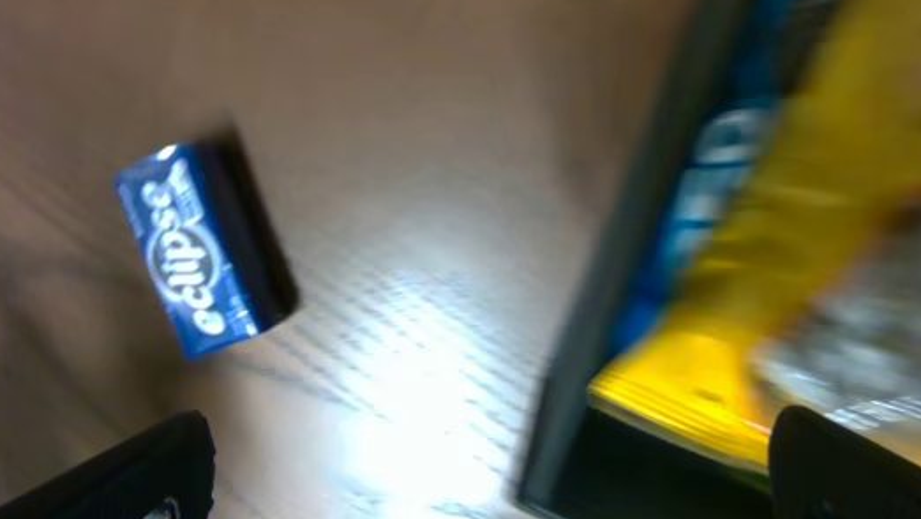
The gap between the jaw tips and the blue Eclipse gum box at pixel x=223, y=279 is about 15 cm.
